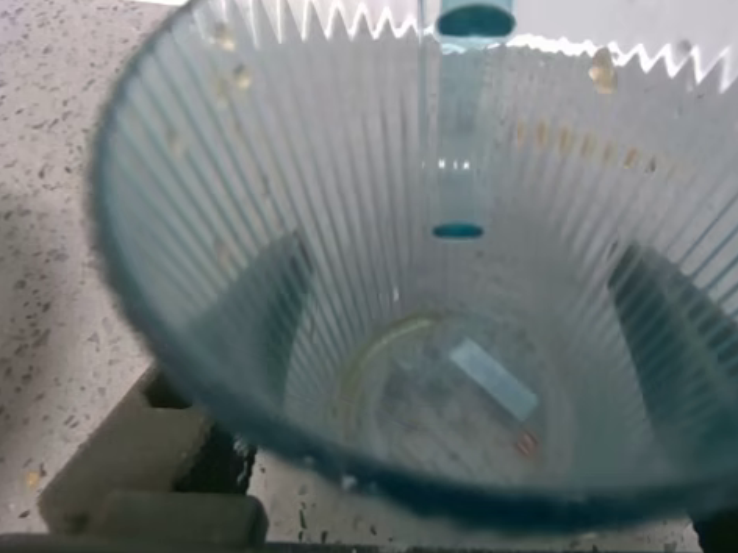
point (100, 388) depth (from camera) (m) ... 0.154
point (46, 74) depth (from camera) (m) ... 0.217
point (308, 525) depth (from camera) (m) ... 0.134
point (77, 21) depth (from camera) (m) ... 0.233
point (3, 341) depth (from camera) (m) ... 0.162
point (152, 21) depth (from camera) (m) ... 0.230
